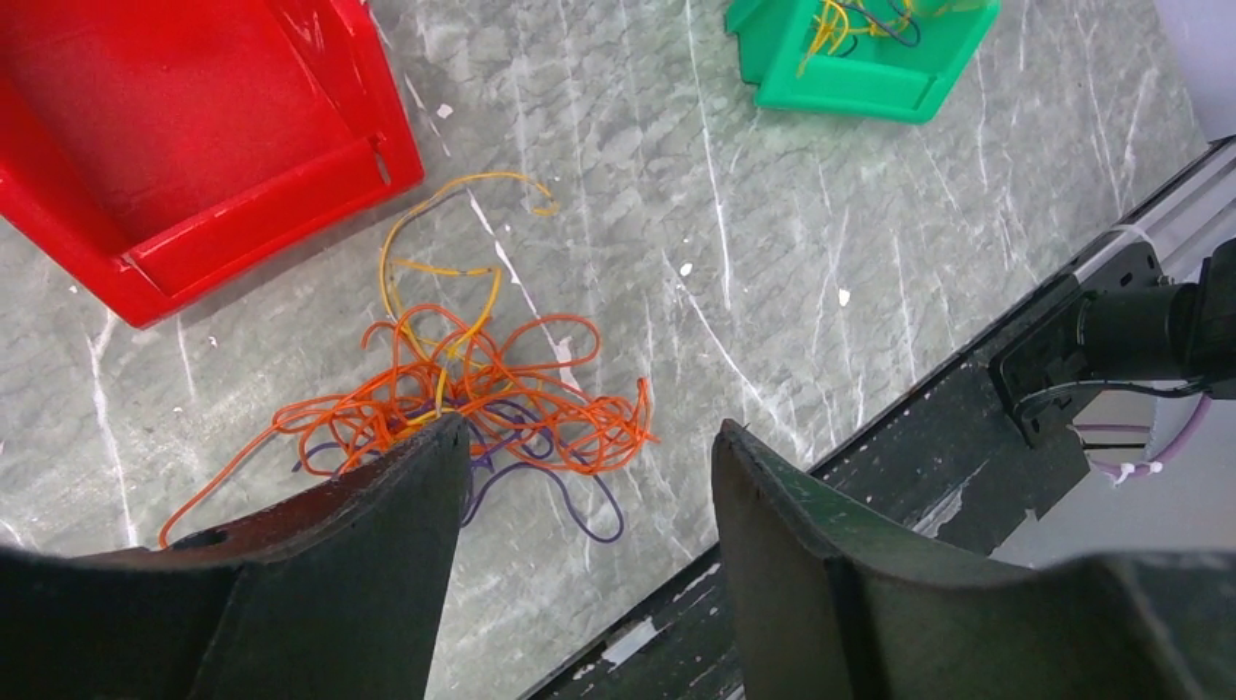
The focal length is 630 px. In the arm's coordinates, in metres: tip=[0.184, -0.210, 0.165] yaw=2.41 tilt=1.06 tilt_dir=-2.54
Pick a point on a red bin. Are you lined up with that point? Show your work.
Red bin: pixel (203, 123)
Where the gripper would land if lowered vertically: (473, 428)
Error right in the picture ≈ -0.117 m
Error up in the picture ≈ 0.122 m
Picture right, in the arm's axes = (cos(yaw), sin(yaw)) = (cos(2.41), sin(2.41)) = (-0.744, 0.668)
Picture up, in the arm's axes = (-sin(yaw), cos(yaw)) = (-0.668, -0.744)
Move = error right · picture right + error up · picture up = -0.117 · (-0.744, 0.668) + 0.122 · (-0.668, -0.744) = (0.006, -0.169) m
Goal = tip + move = (0.184, -0.210) + (0.006, -0.169) = (0.190, -0.379) m
Distance to move = √(0.006² + (-0.169)²) = 0.169 m
Lined up (within 0.02 m)? 0.169 ≥ 0.02, so no
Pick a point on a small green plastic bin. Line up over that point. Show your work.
Small green plastic bin: pixel (889, 80)
Where the gripper would land if lowered vertically: (473, 428)
Error right in the picture ≈ 0.206 m
Error up in the picture ≈ 0.191 m
Picture right, in the arm's axes = (cos(yaw), sin(yaw)) = (cos(2.41), sin(2.41)) = (-0.744, 0.668)
Picture up, in the arm's axes = (-sin(yaw), cos(yaw)) = (-0.668, -0.744)
Move = error right · picture right + error up · picture up = 0.206 · (-0.744, 0.668) + 0.191 · (-0.668, -0.744) = (-0.281, -0.004) m
Goal = tip + move = (0.184, -0.210) + (-0.281, -0.004) = (-0.097, -0.214) m
Distance to move = √((-0.281)² + (-0.004)²) = 0.281 m
Lined up to begin with (within 0.02 m)? 0.281 ≥ 0.02, so no
